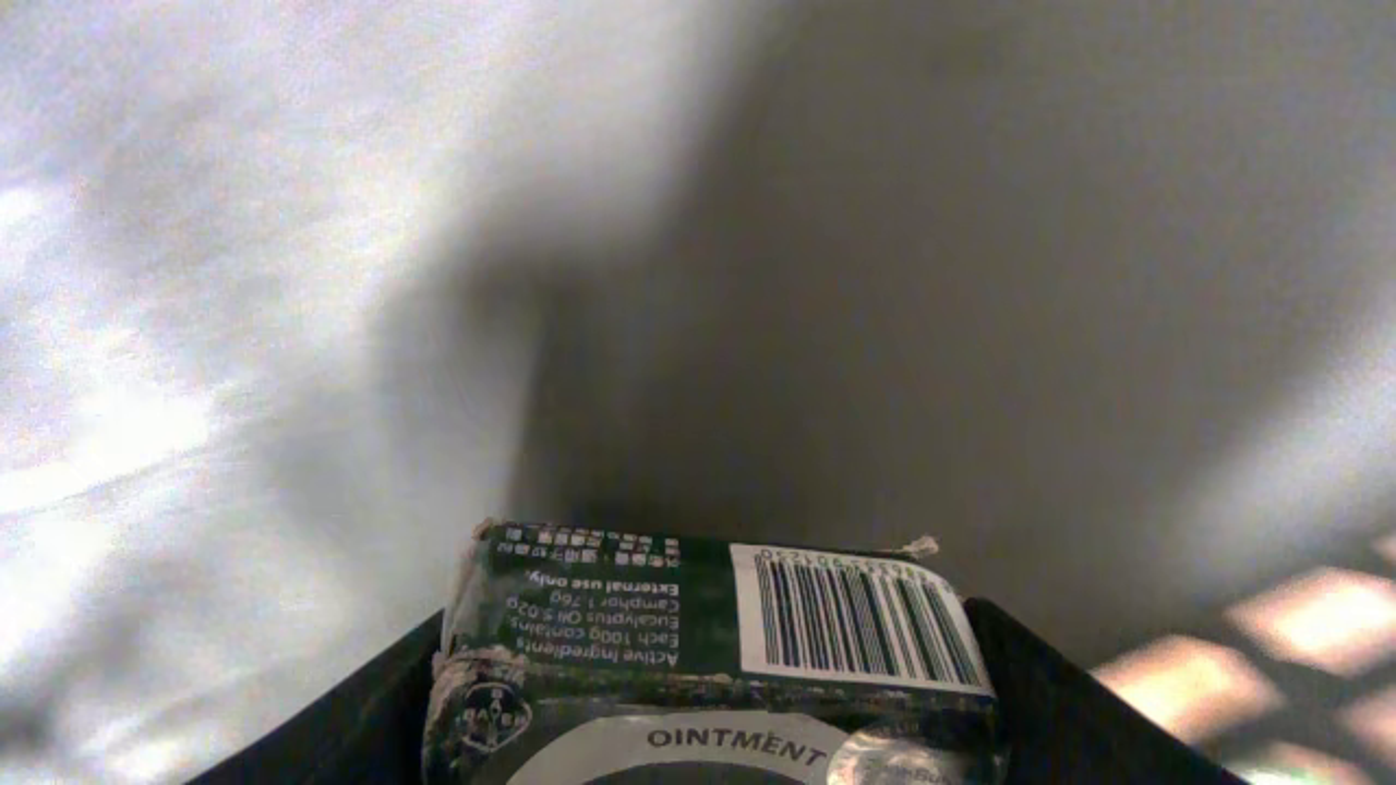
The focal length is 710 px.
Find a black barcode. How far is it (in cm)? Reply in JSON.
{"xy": [856, 618], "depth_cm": 7.3}
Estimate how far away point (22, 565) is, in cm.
8.9
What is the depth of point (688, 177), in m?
0.09
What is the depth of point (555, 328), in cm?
9.3
